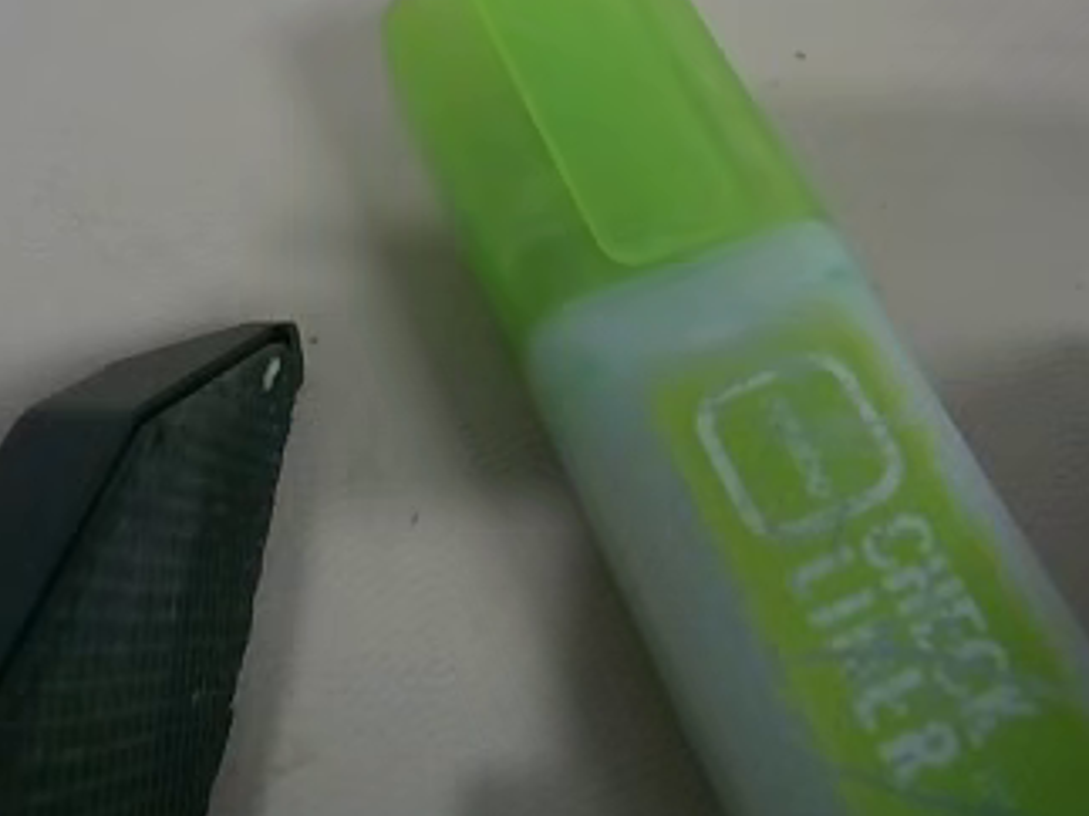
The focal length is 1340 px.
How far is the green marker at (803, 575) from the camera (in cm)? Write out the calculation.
Real size ≈ 2.3 cm
Edge pixels: (658, 665), (977, 469)
Size in pixels = sqrt((977 - 658)^2 + (665 - 469)^2) = 374 px
Distance = focal length * real size / size in pixels = 1340 * 2.3 / 374 = 8.2 cm
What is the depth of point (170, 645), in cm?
7.5
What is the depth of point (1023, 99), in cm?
12.0
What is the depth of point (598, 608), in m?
0.10
